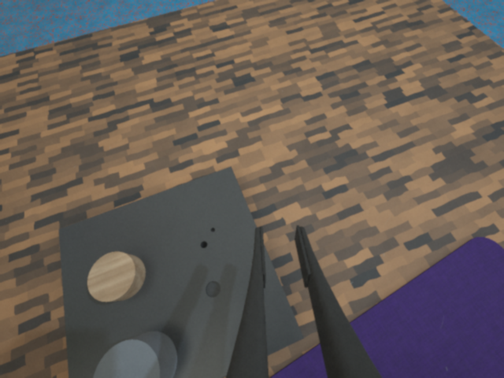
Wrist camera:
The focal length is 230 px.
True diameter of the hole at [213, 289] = 13 millimetres
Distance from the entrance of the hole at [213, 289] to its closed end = 4 millimetres
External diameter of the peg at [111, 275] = 37 millimetres
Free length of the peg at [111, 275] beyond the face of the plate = 18 millimetres
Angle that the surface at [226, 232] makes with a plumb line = 90 degrees
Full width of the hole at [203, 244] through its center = 6 millimetres
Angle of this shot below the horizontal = 67 degrees
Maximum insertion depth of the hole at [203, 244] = 10 millimetres
